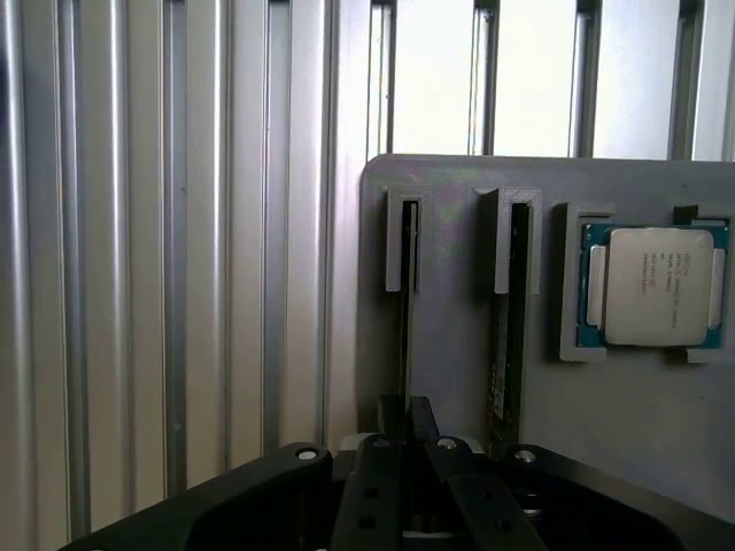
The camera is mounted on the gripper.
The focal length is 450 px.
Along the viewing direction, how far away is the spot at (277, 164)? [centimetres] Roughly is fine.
18 centimetres

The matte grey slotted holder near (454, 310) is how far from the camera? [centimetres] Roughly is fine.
17 centimetres

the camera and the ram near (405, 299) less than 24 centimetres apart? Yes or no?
yes

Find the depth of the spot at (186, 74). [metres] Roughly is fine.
0.18 metres

